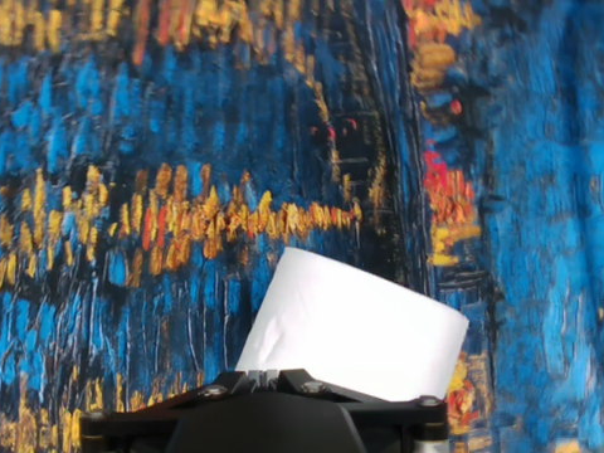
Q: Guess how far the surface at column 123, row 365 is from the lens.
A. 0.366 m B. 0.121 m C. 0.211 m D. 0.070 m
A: A
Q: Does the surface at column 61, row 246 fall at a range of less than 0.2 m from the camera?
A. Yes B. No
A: B
